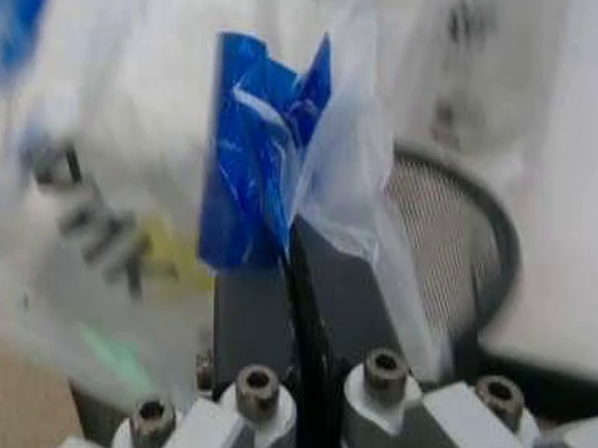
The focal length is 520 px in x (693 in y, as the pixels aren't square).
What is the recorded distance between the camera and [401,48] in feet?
1.439

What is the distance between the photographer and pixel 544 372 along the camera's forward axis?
549mm

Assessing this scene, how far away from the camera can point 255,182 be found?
0.133 metres

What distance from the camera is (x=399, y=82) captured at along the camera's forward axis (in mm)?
444

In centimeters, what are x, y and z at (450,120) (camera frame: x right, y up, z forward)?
(14.1, 7.3, 51.9)

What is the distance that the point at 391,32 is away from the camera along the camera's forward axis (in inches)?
17.81

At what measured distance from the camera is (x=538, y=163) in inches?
19.81

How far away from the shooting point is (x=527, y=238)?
524mm

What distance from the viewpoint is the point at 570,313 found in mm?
527

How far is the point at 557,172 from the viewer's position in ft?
1.641
